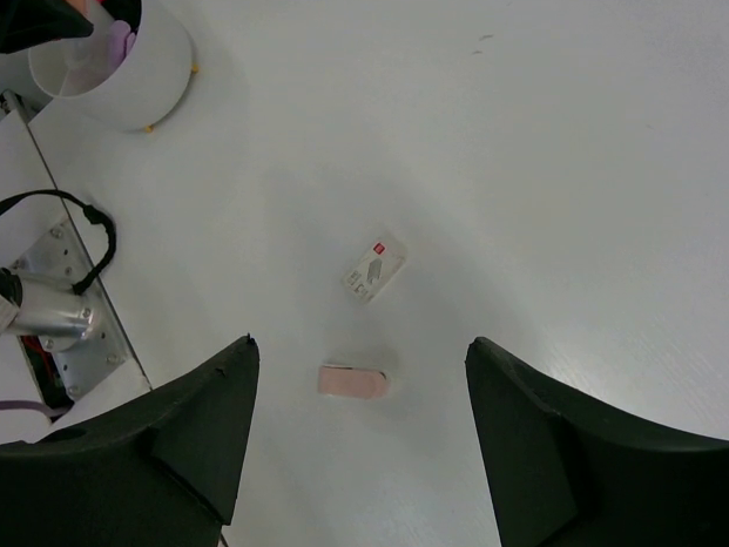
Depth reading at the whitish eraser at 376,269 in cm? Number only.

41.3

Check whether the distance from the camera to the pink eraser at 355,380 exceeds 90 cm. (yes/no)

no

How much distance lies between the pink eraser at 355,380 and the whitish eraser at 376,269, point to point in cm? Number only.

10.0

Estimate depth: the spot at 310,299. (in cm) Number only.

44.2

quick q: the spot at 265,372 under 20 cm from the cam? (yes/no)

no

